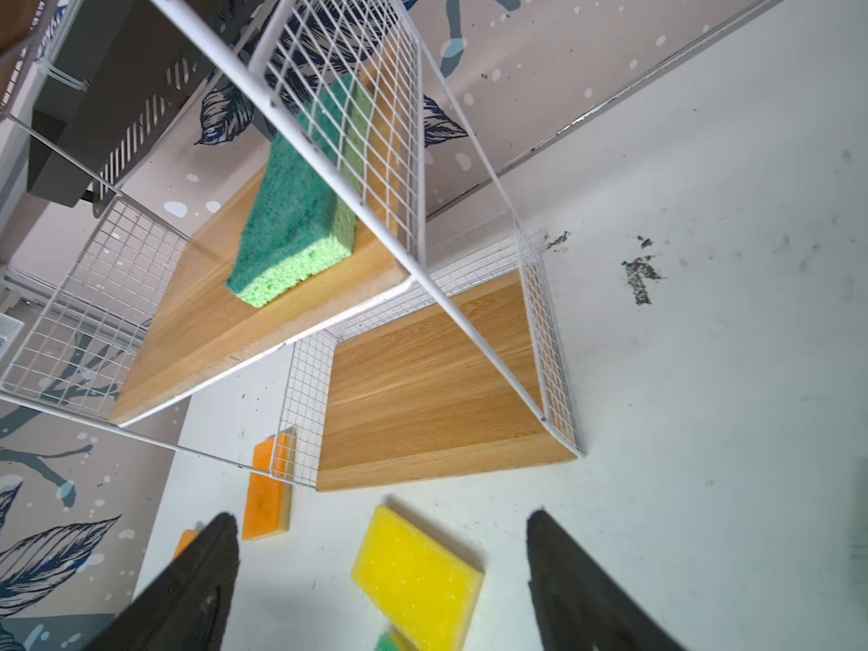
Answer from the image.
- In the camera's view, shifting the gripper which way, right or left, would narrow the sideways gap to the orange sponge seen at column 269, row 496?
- left
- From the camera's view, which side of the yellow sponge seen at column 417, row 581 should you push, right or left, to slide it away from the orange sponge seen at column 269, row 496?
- left
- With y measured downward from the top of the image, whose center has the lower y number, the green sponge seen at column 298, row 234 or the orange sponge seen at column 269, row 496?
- the green sponge
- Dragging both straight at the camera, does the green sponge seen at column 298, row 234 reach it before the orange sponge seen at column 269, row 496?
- yes
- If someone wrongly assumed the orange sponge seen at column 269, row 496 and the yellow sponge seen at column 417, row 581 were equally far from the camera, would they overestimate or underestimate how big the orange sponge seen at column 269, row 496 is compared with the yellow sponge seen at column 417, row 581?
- underestimate
